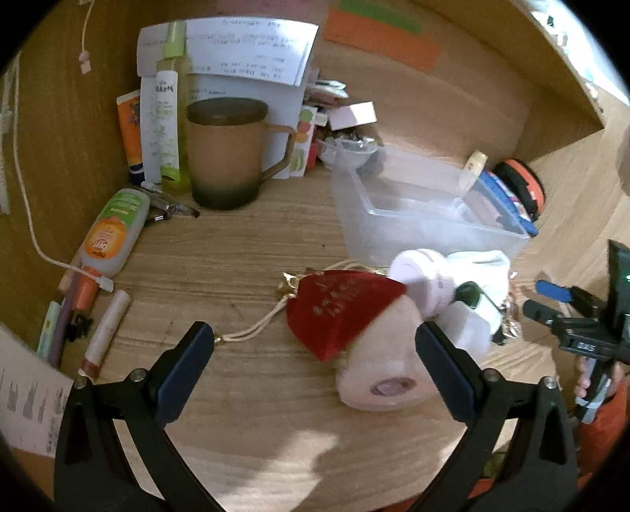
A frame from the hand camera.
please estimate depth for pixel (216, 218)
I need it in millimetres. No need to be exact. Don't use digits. Two hundred thirty-nine millimetres
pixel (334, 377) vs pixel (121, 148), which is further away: Pixel (121, 148)
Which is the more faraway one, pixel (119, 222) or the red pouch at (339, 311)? Pixel (119, 222)
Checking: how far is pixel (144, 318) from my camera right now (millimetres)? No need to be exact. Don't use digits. One hundred fifty millimetres
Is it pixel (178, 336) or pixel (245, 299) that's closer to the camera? Pixel (178, 336)
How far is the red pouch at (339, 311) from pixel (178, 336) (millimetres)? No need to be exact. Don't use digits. One hundred seventeen millimetres
